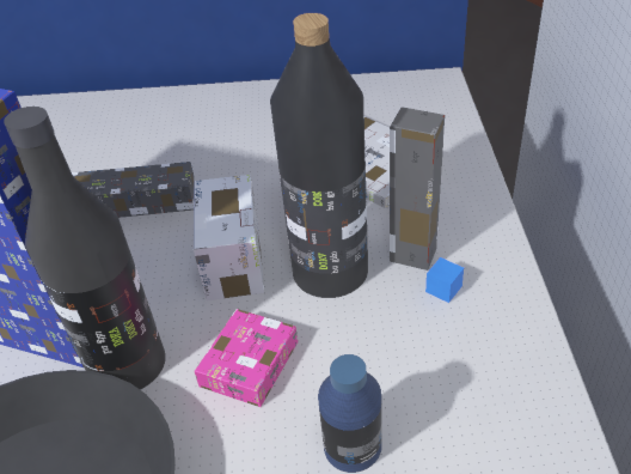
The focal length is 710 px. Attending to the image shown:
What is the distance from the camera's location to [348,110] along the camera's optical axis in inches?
25.27

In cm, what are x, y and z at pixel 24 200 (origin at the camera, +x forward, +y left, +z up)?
(62.2, 24.2, 3.1)

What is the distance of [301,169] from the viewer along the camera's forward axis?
0.676 m

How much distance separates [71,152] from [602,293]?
765 mm

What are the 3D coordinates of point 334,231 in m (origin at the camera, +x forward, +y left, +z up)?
(0.727, -0.020, 0.006)

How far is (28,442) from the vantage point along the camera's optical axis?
0.691 m

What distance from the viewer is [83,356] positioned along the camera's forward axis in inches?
27.23

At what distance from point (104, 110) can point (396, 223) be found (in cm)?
54.5

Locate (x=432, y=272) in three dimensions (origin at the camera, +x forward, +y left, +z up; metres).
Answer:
(0.772, -0.128, -0.039)

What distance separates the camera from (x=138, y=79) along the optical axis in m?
1.165

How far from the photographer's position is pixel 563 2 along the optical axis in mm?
992

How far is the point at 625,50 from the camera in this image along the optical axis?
80.4 cm

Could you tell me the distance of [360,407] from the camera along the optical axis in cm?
58.4

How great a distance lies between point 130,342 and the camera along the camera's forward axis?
684 mm
